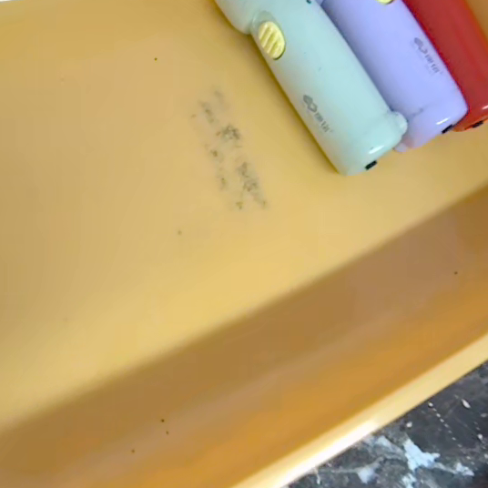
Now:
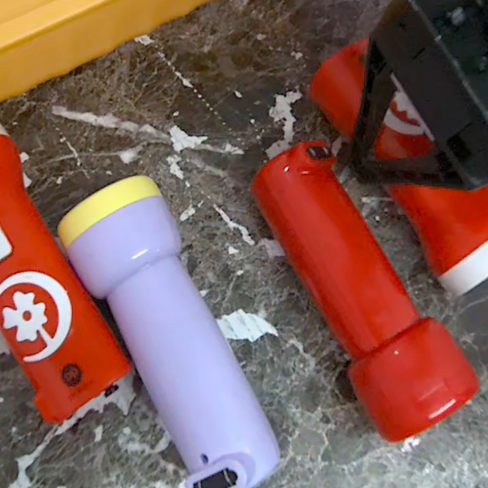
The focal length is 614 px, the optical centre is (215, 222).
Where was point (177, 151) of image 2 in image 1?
[412, 470]
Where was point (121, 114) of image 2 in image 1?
hidden
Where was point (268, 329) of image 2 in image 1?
out of view
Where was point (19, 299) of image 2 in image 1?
out of view
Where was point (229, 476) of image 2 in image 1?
out of view
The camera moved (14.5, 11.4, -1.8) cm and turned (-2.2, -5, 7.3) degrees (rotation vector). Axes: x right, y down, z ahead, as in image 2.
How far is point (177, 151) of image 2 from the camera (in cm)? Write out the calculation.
Same point in image 1: (412, 470)
Lens distortion: small, but non-square pixels can throw off triangulation
Depth ≈ 29.5 cm
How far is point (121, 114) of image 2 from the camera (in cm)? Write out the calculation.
Same point in image 1: hidden, so can't triangulate
Depth ≈ 29.6 cm
